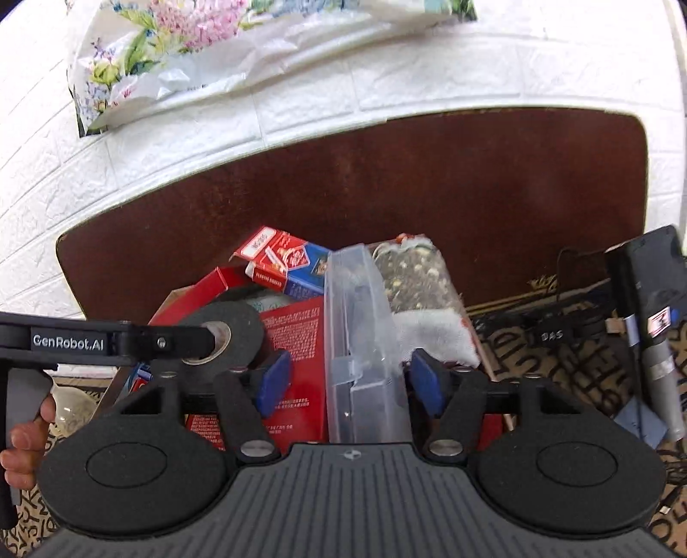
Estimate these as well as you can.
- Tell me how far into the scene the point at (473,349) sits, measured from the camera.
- 181 mm
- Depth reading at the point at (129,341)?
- 110 mm
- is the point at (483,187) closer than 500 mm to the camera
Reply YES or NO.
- YES
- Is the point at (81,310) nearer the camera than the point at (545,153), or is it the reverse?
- the point at (545,153)
